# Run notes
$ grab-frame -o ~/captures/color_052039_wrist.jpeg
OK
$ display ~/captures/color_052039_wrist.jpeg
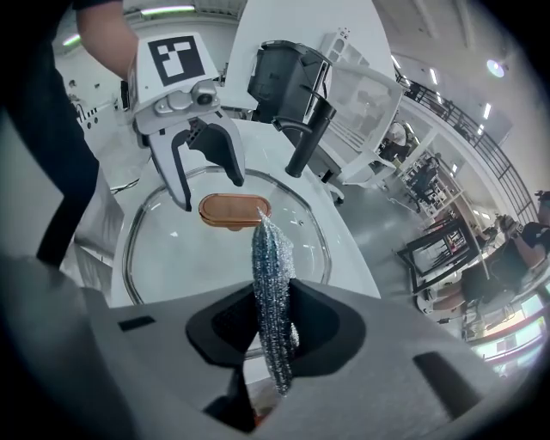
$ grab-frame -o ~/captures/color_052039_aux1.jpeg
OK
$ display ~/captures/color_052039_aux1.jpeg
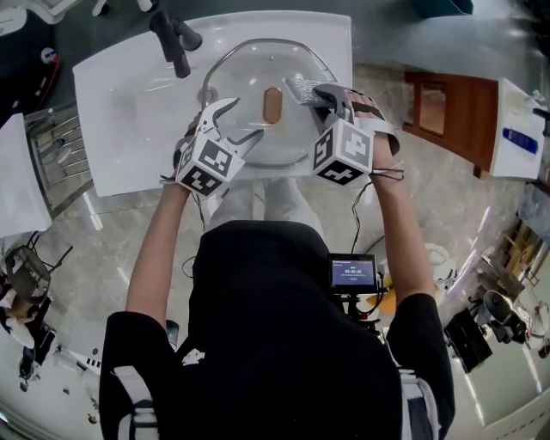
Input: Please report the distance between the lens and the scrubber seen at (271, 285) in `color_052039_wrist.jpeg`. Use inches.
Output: 3.1in
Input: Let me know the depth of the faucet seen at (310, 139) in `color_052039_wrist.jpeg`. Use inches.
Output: 9.8in
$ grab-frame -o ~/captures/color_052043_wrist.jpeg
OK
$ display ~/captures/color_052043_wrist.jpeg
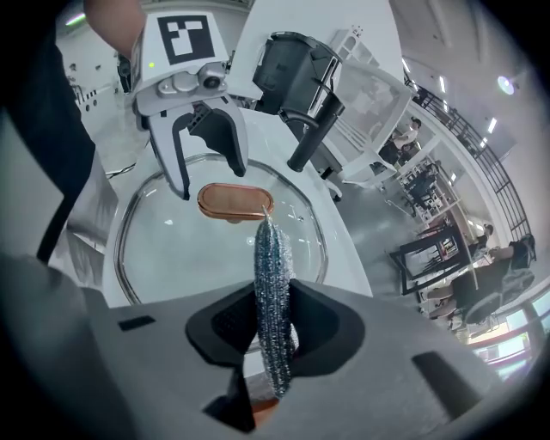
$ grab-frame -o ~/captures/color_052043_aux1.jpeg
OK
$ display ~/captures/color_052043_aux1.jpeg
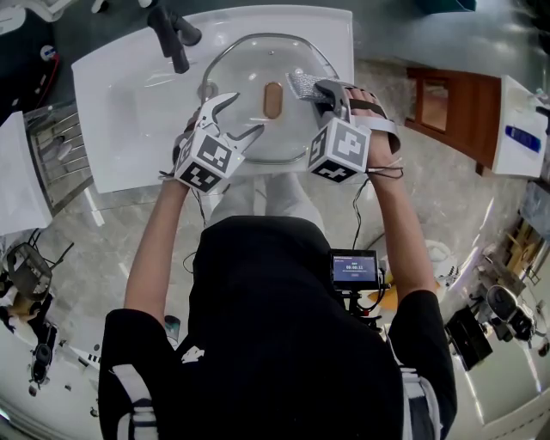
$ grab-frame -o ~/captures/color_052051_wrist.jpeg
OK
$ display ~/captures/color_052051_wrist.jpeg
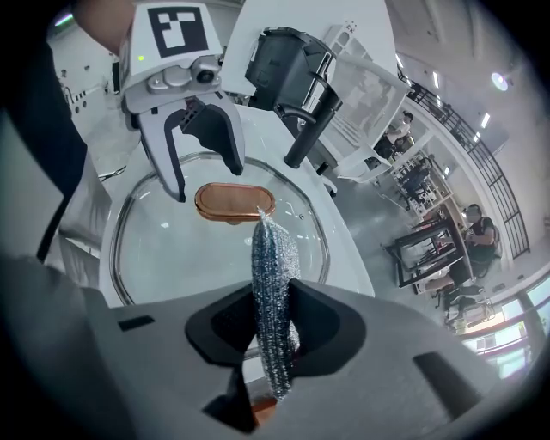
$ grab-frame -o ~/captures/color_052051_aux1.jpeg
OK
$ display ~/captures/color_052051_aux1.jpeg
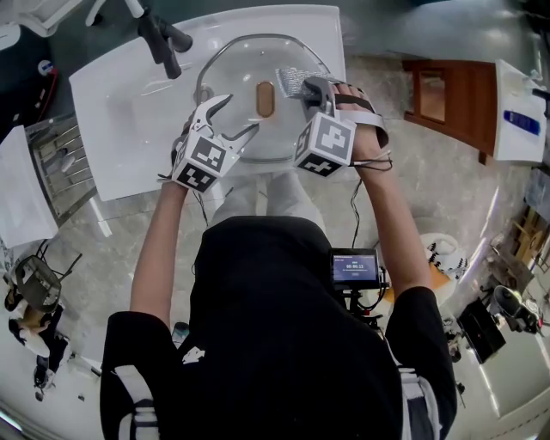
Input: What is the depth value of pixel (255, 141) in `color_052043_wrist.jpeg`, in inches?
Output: 13.0in
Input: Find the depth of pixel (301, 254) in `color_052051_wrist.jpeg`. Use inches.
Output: 7.7in
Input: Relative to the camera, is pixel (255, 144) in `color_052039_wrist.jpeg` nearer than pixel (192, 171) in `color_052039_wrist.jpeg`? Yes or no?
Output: no
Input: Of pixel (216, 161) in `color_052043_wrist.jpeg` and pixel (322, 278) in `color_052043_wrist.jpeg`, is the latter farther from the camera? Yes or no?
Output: no
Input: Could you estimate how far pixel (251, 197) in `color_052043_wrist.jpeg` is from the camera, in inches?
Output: 5.0in
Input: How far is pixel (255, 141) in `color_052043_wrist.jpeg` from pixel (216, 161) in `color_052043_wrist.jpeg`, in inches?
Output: 6.1in
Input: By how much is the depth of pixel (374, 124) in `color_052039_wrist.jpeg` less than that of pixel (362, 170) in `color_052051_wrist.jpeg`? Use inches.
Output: 11.8in
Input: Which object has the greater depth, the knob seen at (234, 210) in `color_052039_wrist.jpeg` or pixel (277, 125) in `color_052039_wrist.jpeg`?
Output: pixel (277, 125) in `color_052039_wrist.jpeg`
